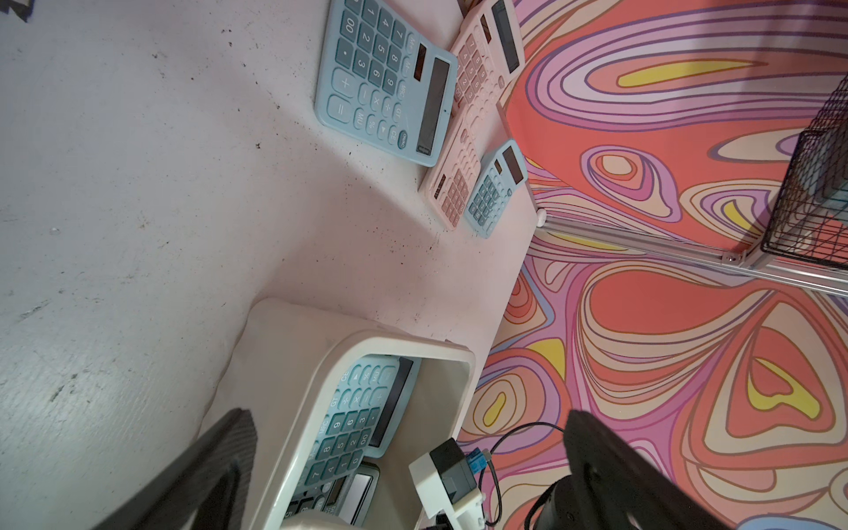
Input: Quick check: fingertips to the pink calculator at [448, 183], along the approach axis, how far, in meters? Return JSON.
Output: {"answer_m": 0.355}
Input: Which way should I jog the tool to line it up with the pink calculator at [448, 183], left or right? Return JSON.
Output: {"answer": "right"}
